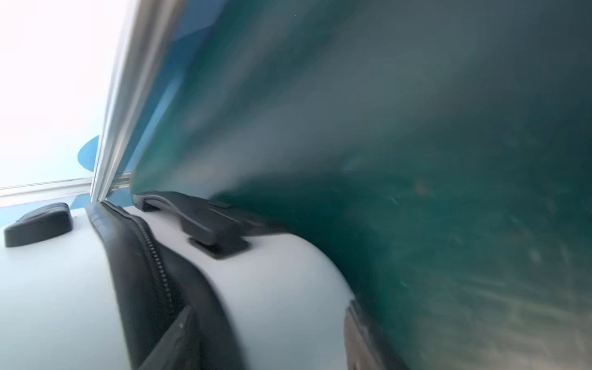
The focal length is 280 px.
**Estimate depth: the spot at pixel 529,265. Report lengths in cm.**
11.4

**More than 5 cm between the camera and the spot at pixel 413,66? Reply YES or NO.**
YES.

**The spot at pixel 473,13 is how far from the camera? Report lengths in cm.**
11.2

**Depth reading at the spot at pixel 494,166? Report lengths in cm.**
11.6

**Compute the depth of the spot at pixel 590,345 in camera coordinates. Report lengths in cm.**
10.6

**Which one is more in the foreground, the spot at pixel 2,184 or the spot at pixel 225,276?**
spot at pixel 225,276

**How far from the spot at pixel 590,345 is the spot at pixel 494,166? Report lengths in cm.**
6.0

